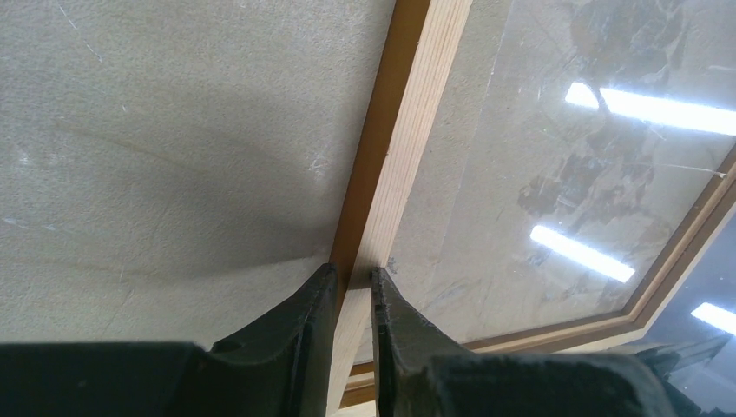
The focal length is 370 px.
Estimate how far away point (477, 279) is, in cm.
21.8
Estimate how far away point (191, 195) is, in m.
0.123
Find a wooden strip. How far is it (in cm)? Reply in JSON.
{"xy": [428, 21], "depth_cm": 11.4}
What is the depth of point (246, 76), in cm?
11.3
